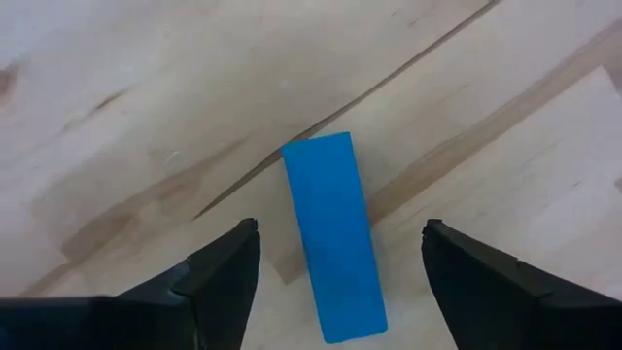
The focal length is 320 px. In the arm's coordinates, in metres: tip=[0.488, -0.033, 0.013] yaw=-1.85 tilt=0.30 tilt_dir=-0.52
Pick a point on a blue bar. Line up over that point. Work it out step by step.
Blue bar: pixel (331, 233)
Spot straight below the gripper: (342, 232)
Offset right in the picture ≈ -0.003 m
Offset up in the picture ≈ -0.001 m
Picture right, in the arm's axes = (cos(yaw), sin(yaw)) = (cos(-1.85), sin(-1.85)) = (-0.276, -0.961)
Picture up, in the arm's axes = (-sin(yaw), cos(yaw)) = (0.961, -0.276)
Move = offset right * picture right + offset up * picture up = -0.003 * (-0.276, -0.961) + (-0.001) * (0.961, -0.276) = (0.000, 0.003) m
Goal = tip + move = (0.488, -0.033) + (0.000, 0.003) = (0.488, -0.030) m
Distance to move = sqrt(0.000^2 + 0.003^2) = 0.003 m
Lined up before moving (within 0.02 m)? 0.003 < 0.02, so yes
